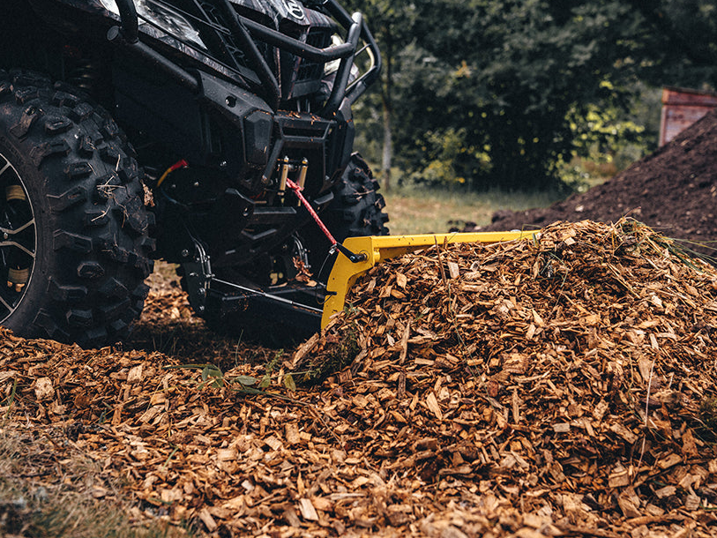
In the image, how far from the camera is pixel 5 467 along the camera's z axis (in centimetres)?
184

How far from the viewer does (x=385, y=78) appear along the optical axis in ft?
40.6

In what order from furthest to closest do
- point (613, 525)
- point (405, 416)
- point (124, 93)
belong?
point (124, 93) → point (405, 416) → point (613, 525)

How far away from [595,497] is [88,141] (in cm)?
213

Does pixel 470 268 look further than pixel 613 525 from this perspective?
Yes

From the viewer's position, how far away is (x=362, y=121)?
553 inches

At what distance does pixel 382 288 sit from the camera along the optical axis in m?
2.82

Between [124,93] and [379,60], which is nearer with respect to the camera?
[124,93]

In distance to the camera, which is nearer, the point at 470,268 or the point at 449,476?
the point at 449,476

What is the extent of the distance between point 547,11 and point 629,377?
11545 millimetres

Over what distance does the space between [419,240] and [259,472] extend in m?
1.34

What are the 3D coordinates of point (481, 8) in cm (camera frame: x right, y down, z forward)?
(222, -469, 1219)

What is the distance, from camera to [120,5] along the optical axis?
249cm

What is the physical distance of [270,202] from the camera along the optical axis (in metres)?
3.09

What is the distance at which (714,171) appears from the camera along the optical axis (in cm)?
729

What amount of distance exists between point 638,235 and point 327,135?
1594 mm

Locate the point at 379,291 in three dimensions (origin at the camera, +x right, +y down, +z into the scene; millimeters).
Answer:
(88, 93, 2818)

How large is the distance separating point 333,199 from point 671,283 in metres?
1.69

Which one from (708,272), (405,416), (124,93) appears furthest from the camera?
(708,272)

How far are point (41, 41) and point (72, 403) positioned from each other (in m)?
1.52

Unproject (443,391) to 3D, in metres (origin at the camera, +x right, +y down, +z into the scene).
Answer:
(0.29, 0.42, 2.37)

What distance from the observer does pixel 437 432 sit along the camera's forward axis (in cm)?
220

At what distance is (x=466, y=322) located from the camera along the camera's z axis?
2621 mm
